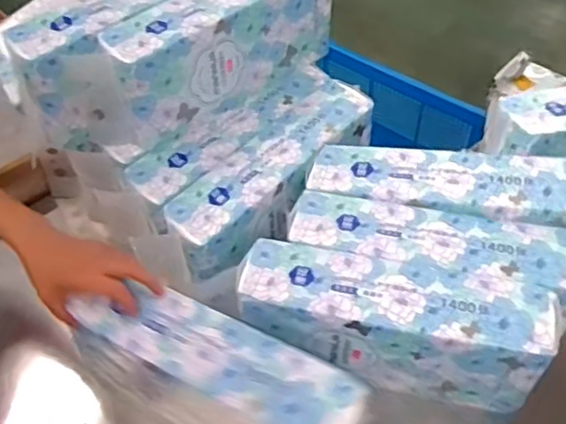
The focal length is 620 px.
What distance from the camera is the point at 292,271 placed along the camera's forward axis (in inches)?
29.18

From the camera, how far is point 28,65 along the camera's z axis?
2.505 ft

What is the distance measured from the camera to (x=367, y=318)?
704 mm

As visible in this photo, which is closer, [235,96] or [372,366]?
[372,366]

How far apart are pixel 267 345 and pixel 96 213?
0.473 meters

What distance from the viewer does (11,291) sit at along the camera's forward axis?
91.0cm

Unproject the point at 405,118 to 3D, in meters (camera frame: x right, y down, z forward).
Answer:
(0.356, -0.275, 1.815)

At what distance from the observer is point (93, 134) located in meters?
0.874

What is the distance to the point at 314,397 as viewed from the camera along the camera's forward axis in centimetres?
64.5

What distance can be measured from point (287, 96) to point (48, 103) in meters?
0.346

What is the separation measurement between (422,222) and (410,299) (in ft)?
0.365

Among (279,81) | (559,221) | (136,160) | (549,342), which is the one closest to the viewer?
(549,342)

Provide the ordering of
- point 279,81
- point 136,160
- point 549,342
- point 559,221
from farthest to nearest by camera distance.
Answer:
1. point 279,81
2. point 136,160
3. point 559,221
4. point 549,342

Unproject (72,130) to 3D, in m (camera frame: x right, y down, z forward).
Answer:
(-0.292, -0.113, 0.847)

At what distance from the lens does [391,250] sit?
0.757 meters

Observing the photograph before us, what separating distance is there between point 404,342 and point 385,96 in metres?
1.195

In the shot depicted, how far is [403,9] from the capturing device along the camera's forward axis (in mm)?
2494

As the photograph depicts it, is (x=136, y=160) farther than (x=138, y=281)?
Yes

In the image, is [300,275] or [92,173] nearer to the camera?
[300,275]

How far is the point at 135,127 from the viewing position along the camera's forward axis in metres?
0.814

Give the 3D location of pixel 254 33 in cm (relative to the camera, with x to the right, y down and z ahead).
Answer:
(-4.0, -25.0, 85.4)

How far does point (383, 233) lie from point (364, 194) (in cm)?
6.5

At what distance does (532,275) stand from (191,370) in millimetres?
399
